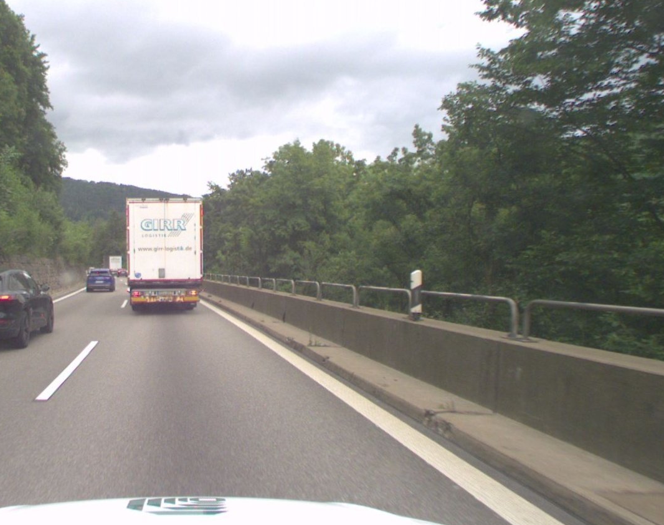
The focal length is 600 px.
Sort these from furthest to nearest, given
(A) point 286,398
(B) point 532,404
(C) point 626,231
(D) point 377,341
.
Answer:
1. (C) point 626,231
2. (D) point 377,341
3. (A) point 286,398
4. (B) point 532,404

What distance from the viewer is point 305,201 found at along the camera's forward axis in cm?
3987

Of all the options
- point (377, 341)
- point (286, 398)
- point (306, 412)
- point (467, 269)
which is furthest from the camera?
point (467, 269)

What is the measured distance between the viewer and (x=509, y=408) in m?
6.29

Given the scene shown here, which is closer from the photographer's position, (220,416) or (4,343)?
(220,416)

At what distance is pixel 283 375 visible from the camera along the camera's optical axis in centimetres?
876

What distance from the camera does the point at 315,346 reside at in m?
11.1

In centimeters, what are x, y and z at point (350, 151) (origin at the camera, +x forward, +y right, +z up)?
(5709, 92, 990)

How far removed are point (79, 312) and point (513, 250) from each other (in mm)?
14362

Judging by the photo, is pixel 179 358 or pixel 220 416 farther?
pixel 179 358

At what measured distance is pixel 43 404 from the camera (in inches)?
250

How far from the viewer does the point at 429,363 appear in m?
7.93

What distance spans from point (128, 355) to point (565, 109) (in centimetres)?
1058

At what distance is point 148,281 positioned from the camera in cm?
1878

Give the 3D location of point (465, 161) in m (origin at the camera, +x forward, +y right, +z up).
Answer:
(17.09, 3.12, 2.56)

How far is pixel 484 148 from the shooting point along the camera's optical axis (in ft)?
55.8

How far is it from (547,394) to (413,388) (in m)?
1.96

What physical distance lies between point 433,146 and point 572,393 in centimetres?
1959

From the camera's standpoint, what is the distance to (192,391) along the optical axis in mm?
7427

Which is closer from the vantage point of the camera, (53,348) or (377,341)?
(377,341)

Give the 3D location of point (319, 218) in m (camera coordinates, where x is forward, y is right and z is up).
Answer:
(39.28, -1.25, 2.70)

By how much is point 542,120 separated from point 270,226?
26587 mm

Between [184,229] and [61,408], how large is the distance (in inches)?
524
